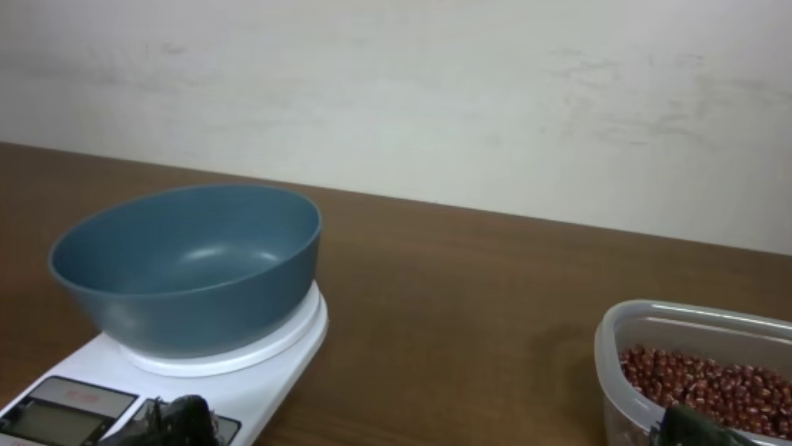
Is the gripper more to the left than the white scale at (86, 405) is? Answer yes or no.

No.

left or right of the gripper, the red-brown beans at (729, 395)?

Right.

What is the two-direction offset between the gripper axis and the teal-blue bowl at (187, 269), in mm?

Left: 211 mm, down: 100 mm.

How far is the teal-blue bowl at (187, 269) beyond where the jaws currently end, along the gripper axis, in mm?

270 mm.

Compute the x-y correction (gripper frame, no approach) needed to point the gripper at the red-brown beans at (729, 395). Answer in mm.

Right: 185 mm, down: 134 mm.

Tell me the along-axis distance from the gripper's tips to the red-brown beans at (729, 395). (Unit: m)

0.161 m.

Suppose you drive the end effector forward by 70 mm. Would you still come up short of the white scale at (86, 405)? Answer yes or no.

Yes.

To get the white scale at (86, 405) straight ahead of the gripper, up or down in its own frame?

Down.

